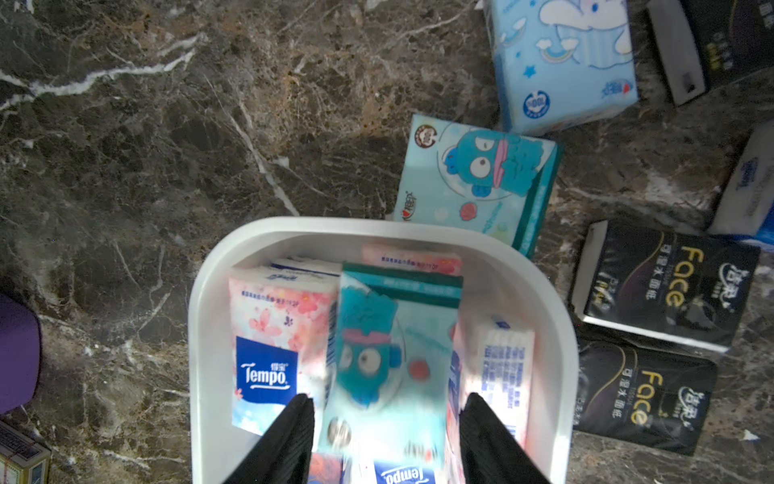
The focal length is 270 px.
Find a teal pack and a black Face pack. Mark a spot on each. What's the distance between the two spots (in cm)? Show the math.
Teal pack: at (477, 180), depth ≈ 13.1 cm
Black Face pack: at (643, 390), depth ≈ 13.6 cm
Gap in the image plane ≈ 12.9 cm
Depth gap = 13.6 - 13.1 = 0.5 cm
Distance = sqrt(gap in the image plane^2 + depth gap^2) = sqrt(12.9^2 + 0.5^2) = 12.9 cm
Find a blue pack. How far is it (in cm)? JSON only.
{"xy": [562, 57], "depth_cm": 12.2}
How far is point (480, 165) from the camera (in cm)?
13.0
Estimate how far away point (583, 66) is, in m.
0.120
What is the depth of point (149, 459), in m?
0.229
